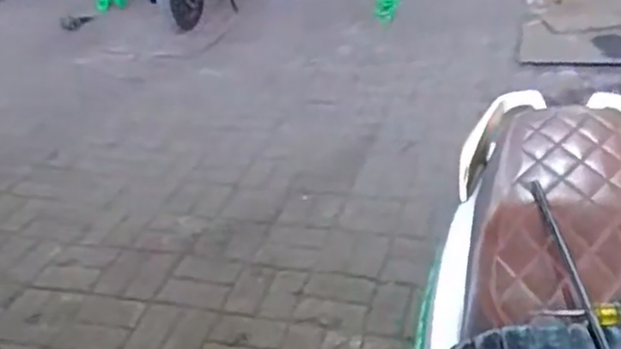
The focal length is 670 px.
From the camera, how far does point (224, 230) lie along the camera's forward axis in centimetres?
228.5

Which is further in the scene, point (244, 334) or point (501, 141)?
point (244, 334)

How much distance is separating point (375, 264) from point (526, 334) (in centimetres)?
125.7

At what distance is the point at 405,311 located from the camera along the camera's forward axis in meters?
1.910

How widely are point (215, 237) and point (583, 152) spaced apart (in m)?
1.486

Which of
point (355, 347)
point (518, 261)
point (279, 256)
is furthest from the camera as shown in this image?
point (279, 256)

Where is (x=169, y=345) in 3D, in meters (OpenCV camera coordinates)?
(-0.371, 0.452, 1.838)

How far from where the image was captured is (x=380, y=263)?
203.5 cm

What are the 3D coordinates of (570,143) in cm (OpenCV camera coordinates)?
(40.1, -4.7, 100.3)

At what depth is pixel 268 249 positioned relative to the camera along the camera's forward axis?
2181 mm

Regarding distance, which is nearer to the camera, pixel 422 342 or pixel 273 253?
pixel 422 342

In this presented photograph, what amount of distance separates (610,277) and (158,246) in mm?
1608

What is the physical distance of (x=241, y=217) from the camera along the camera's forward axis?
7.595ft

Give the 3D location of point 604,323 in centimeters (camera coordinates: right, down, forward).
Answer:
(34.5, 17.6, 77.0)

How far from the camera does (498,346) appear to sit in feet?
2.558

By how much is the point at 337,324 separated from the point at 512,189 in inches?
41.17

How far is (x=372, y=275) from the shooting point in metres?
2.006

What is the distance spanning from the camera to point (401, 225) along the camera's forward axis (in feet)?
7.267

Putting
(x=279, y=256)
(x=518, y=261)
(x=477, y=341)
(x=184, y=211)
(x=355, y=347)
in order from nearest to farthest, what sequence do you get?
(x=477, y=341)
(x=518, y=261)
(x=355, y=347)
(x=279, y=256)
(x=184, y=211)

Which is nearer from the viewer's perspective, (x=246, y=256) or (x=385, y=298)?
(x=385, y=298)

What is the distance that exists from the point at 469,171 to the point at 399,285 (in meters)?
0.936

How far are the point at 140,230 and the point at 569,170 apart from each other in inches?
64.08

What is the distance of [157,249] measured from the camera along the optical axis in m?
2.188
